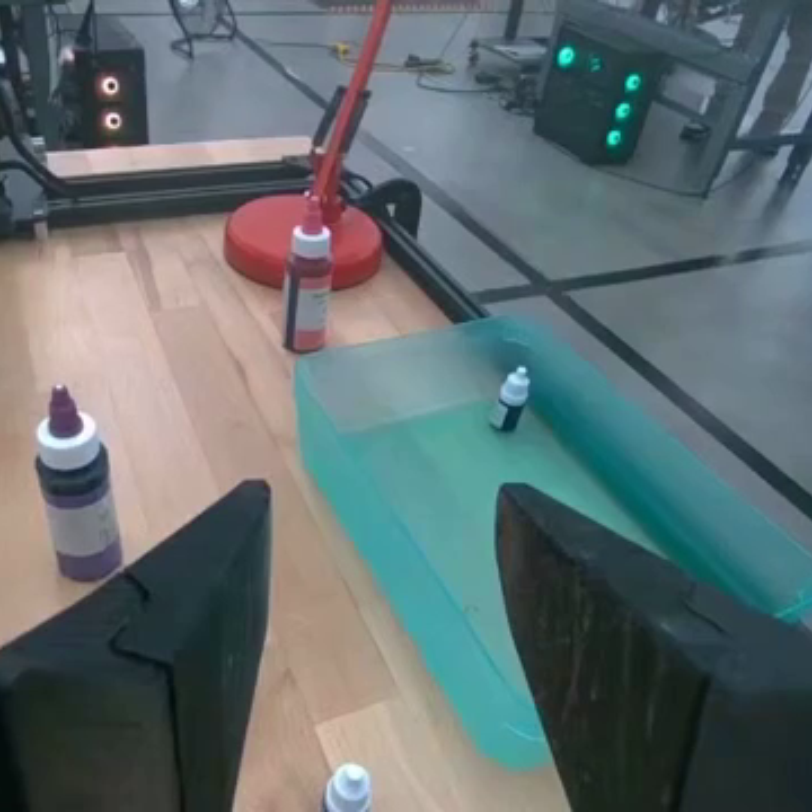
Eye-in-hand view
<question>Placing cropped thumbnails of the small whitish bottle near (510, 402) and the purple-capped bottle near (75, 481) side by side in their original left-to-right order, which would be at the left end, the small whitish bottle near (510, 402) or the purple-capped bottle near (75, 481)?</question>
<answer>the purple-capped bottle</answer>
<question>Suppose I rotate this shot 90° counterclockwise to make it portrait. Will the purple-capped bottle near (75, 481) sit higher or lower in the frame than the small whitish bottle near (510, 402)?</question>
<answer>lower</answer>
